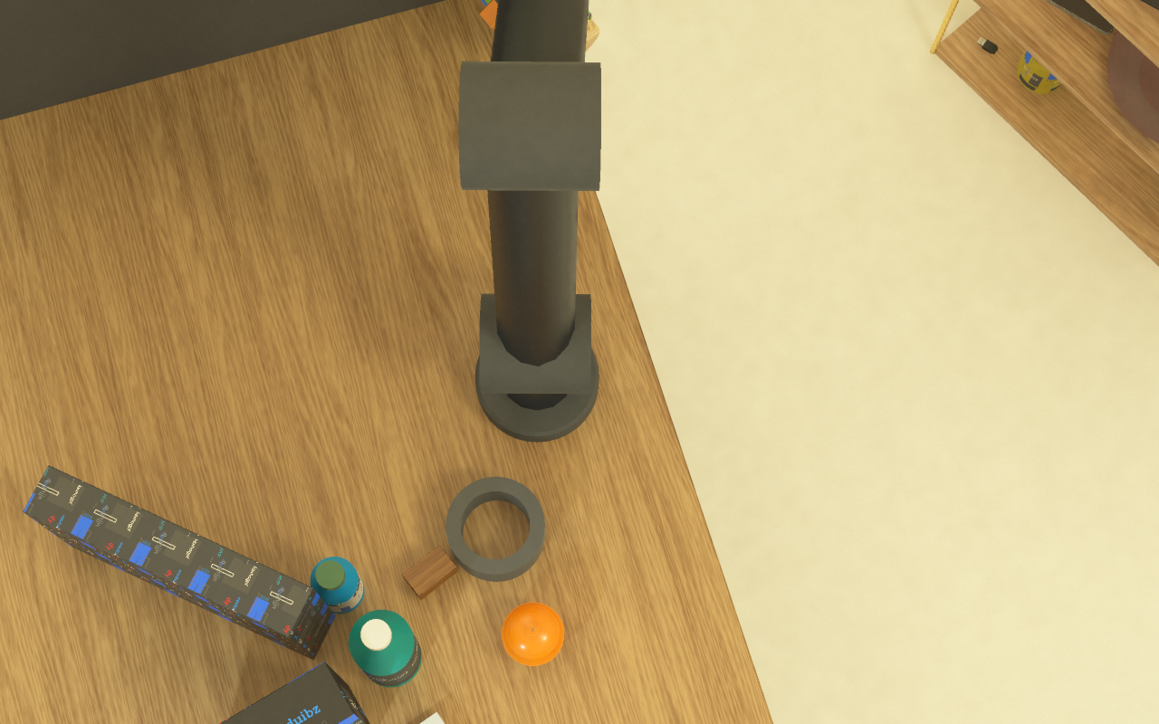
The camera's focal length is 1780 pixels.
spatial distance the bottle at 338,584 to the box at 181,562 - 0.17 m.
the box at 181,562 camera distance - 1.78 m.
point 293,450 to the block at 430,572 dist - 0.22 m.
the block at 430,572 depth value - 1.95 m.
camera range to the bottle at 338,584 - 1.86 m.
